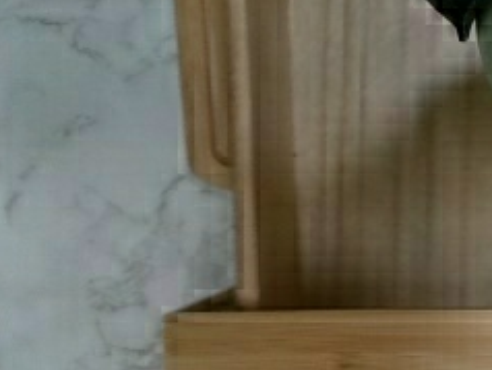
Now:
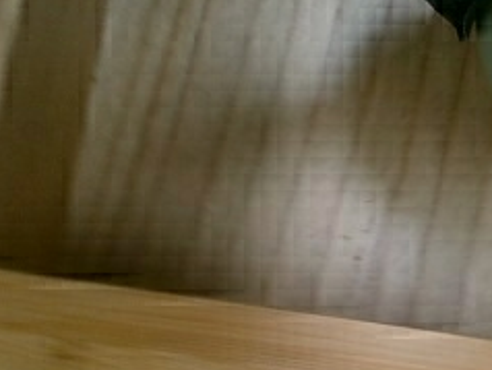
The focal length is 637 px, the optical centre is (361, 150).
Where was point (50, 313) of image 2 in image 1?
[329, 336]
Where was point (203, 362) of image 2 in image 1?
[443, 356]
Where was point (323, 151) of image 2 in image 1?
[485, 173]
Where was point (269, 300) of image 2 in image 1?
[469, 303]
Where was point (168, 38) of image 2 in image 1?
[342, 109]
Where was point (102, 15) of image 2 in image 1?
[291, 104]
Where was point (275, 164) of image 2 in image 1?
[448, 191]
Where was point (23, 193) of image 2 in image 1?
[277, 253]
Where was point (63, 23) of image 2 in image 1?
[275, 122]
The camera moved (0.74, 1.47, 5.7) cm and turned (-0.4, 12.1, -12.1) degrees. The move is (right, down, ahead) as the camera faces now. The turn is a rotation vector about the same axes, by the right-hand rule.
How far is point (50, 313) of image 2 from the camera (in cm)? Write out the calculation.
In image 1: (329, 336)
Lens distortion: small
Without the rotation = (329, 336) rotated by (0.4, -12.1, 12.1) degrees = (152, 313)
Shift in x = 152 - 50 = 102 px
Pixels from centre = 152 - 361 = -209 px
Depth = (focal length × move right - pixels from centre × move ahead) / shift = (637 × 0.74 - (-209) × 5.7) / 102 = (471.38 - (-1191.3)) / 102 = 1662.68 / 102 = 16.3 cm
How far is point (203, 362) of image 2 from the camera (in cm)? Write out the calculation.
In image 1: (443, 356)
Lens distortion: small
Without the rotation = (443, 356) rotated by (0.4, -12.1, 12.1) degrees = (264, 350)
Shift in x = 264 - 203 = 61 px
Pixels from centre = 264 - 361 = -97 px
Depth = (focal length × move right - pixels from centre × move ahead) / shift = (637 × 0.74 - (-97) × 5.7) / 61 = (471.38 - (-552.9)) / 61 = 1024.28 / 61 = 16.8 cm
